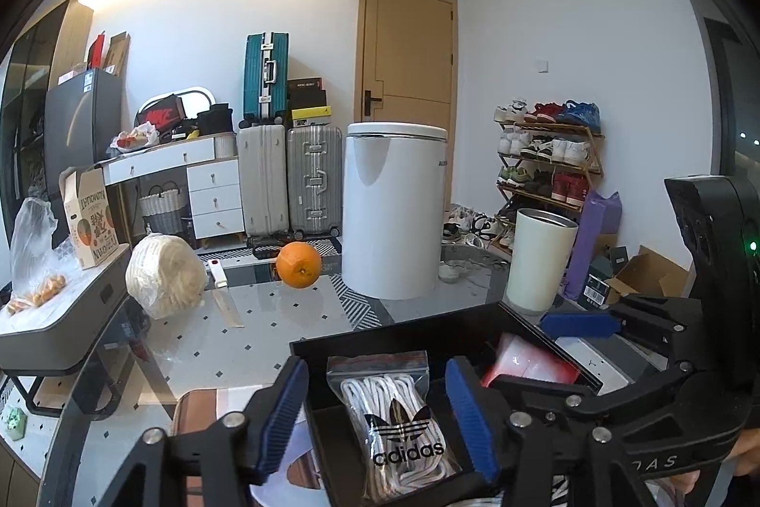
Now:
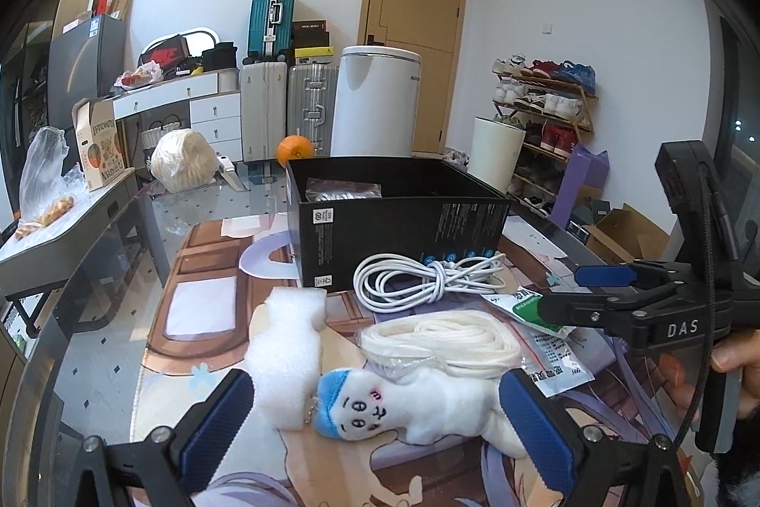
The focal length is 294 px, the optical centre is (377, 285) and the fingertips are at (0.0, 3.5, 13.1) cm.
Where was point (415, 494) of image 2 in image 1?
out of view
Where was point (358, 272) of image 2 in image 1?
out of view
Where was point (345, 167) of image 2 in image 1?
[378, 339]
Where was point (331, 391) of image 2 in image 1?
out of view
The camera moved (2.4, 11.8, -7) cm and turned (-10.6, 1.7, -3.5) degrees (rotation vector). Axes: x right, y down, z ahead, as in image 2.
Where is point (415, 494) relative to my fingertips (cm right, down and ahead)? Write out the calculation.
Match in image 1: out of view, so can't triangulate
Depth by eye ≈ 11.2 cm
Right of the camera ≈ 1.8 cm
Down from the camera ≈ 9.8 cm
Offset = (right, down, depth) − fingertips = (1.8, 9.8, 11.2) − (0.0, 3.5, 13.1) = (1.8, 6.3, -1.9) cm
Between the fingers? no
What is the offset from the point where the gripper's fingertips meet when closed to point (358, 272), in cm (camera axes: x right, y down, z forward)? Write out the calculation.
Match in image 1: out of view, so can't triangulate
Depth by eye ≈ 20.8 cm
Right of the camera = (x − centre x) × depth ÷ focal length = (358 − 377) × 20.8 ÷ 294 = -1.3 cm
Down from the camera = (y − centre y) × depth ÷ focal length = (272 − 285) × 20.8 ÷ 294 = -0.9 cm
Offset = (right, down, depth) − fingertips = (-1.3, -0.9, 20.8) − (0.0, 3.5, 13.1) = (-1.3, -4.4, 7.7) cm
Between the fingers? no
